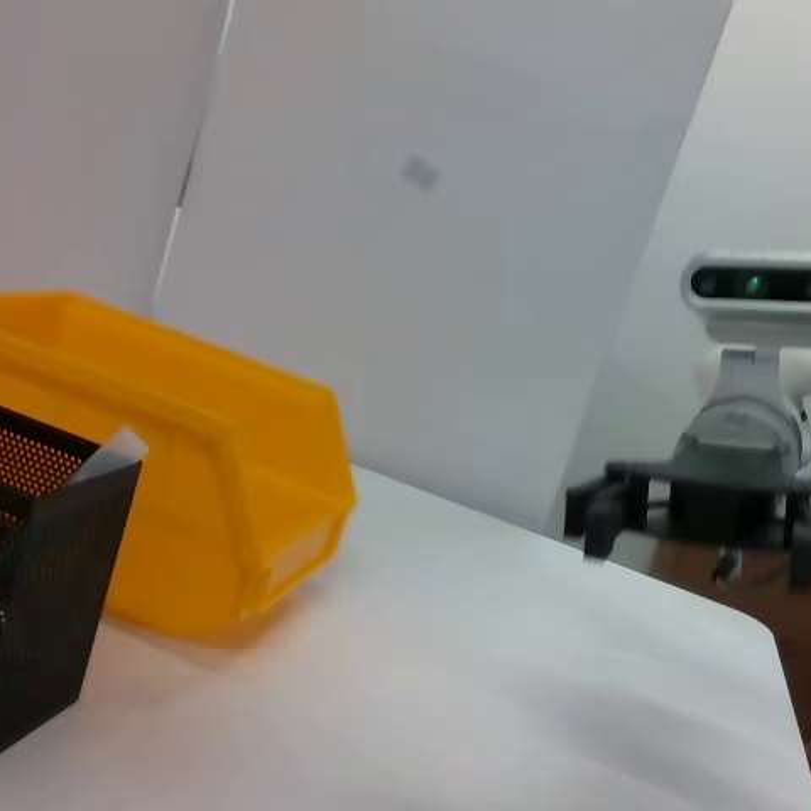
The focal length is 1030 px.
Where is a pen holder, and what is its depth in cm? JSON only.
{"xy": [9, 592], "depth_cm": 35.5}
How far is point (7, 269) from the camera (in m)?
0.700
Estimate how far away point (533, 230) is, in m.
0.864
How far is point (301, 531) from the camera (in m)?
0.532
